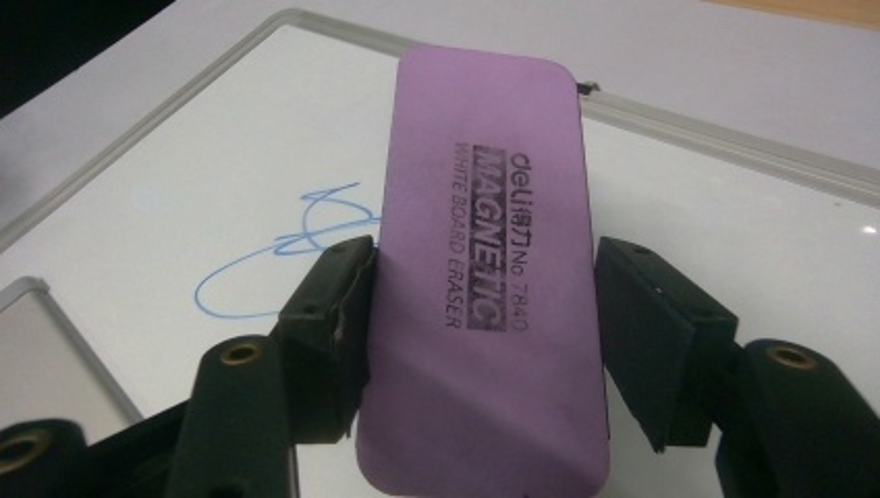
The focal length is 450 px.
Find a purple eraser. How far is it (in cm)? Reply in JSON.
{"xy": [484, 420], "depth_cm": 8.2}
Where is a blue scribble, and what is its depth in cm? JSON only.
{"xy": [295, 243], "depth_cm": 22.3}
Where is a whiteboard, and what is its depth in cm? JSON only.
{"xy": [173, 254], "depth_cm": 23.9}
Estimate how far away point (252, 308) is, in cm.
20.8
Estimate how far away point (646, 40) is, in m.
0.261
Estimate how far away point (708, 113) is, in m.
0.223
